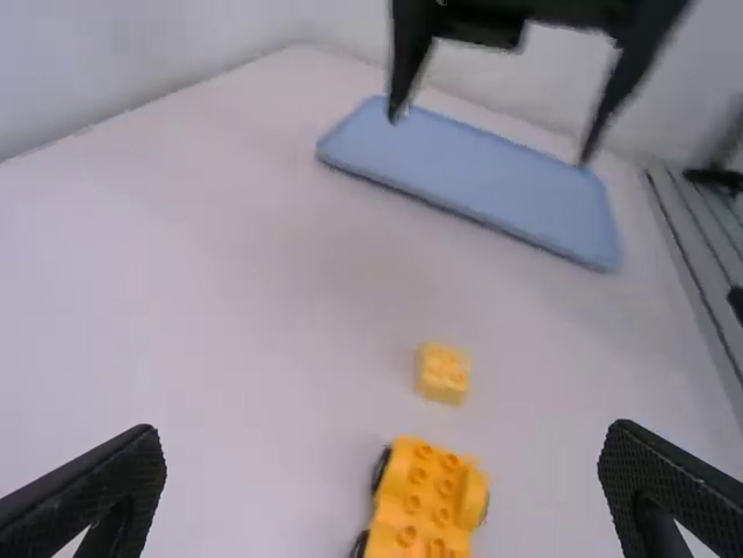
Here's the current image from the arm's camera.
1. Does the yellow plastic block near 442,372 measure less than 0.058 m from side to side?
Yes.
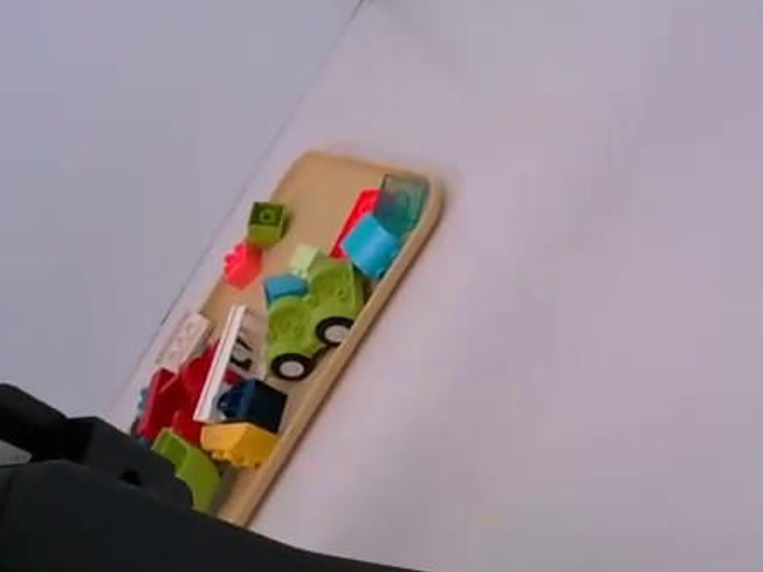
2. Does the studded yellow block near 238,443 measure less than 0.014 m from side to side?
No.
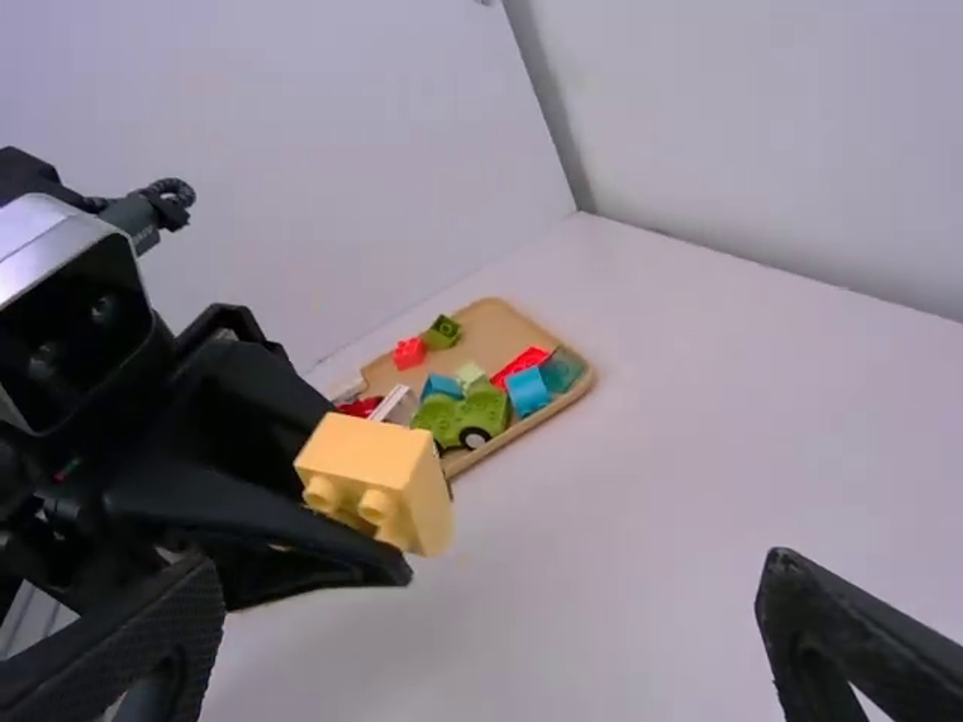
3. Does the block near 372,477 measure less than 0.01 m from side to side?
No.
